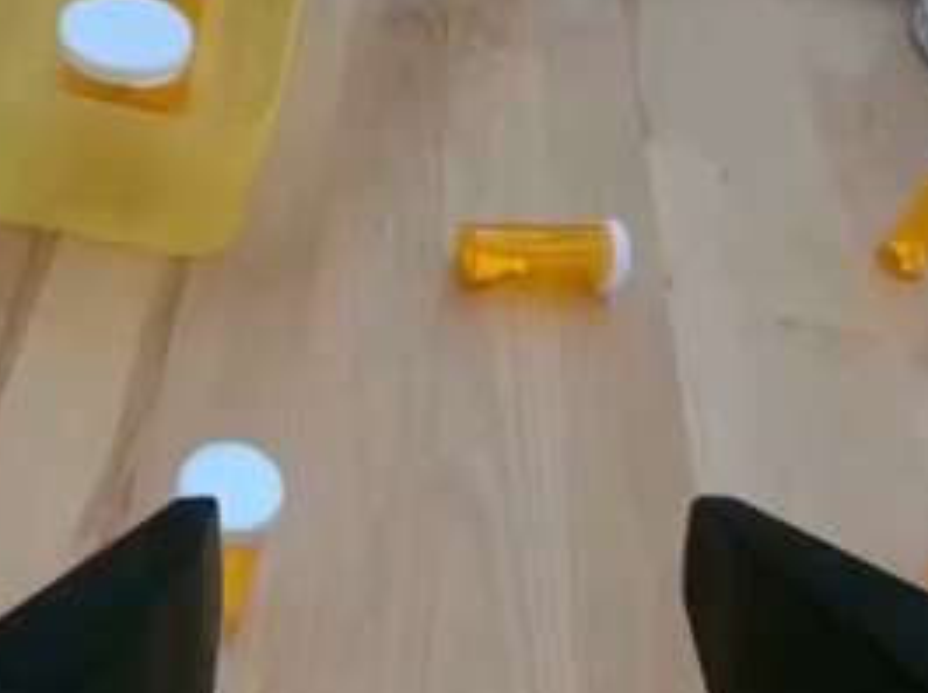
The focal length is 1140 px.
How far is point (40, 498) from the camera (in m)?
0.338
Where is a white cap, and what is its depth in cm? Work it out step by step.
Position in the image: (120, 29)
Opposite edges: (61, 38), (190, 38)
Apparent span = 190 − 61 = 129 px
Actual span ≈ 4.3 cm
Distance from the camera = focal length × actual span / apparent span = 1140 × 4.3 / 129 = 38.0 cm
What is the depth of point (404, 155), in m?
0.477
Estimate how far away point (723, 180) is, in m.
0.509
